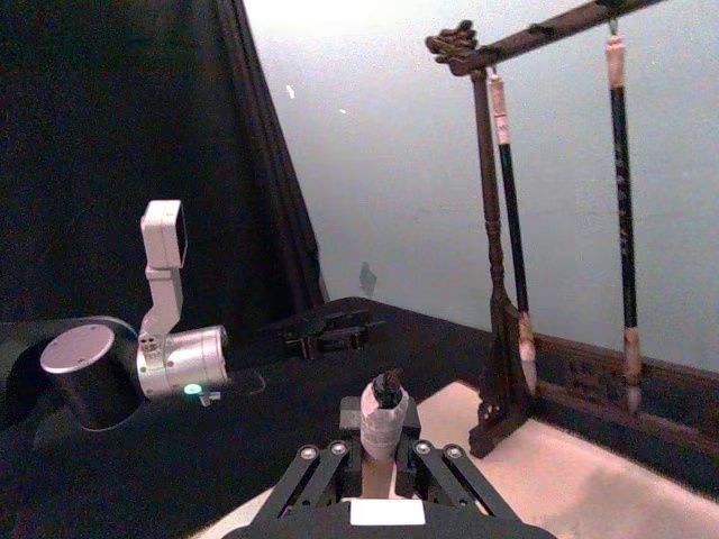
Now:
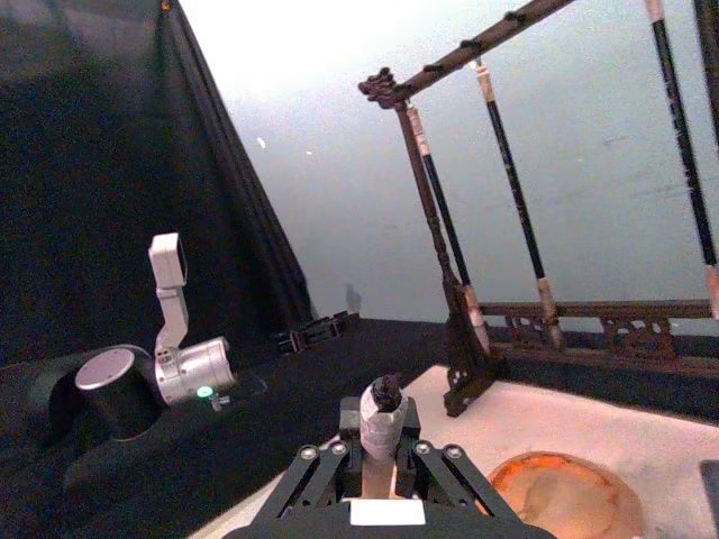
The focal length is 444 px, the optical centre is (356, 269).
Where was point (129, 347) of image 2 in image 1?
[113, 322]
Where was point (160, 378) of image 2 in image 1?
[141, 369]
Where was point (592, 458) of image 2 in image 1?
out of view
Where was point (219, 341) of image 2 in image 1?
[216, 332]
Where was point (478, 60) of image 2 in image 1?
[611, 25]
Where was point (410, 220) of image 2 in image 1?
[450, 207]
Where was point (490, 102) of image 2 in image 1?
[616, 88]
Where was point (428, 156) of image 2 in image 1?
[506, 147]
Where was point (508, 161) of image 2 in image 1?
[623, 172]
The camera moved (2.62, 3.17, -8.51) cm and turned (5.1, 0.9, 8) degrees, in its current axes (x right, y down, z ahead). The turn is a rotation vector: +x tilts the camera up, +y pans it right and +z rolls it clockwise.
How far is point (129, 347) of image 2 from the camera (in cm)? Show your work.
Same point in image 1: (113, 322)
Lens distortion: small
Without the rotation = (113, 322) rotated by (-5.1, -0.9, -8) degrees = (112, 398)
Disparity in y = 398 − 347 = 51 px
Pixels from centre = 398 − 269 = 129 px
Depth = (focal length × move down − pixels from centre × move ahead) / disparity = (444 × 3.17 − 129 × (-8.51)) / 51 = (1407.48 − (-1097.79)) / 51 = 2505.27 / 51 = 49.1 cm
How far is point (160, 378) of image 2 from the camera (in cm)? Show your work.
Same point in image 1: (141, 369)
Lens distortion: small
Without the rotation = (141, 369) rotated by (-5.1, -0.9, -8) degrees = (146, 443)
Disparity in y = 443 − 378 = 65 px
Pixels from centre = 443 − 269 = 174 px
Depth = (focal length × move down − pixels from centre × move ahead) / disparity = (444 × 3.17 − 174 × (-8.51)) / 65 = (1407.48 − (-1480.74)) / 65 = 2888.22 / 65 = 44.4 cm
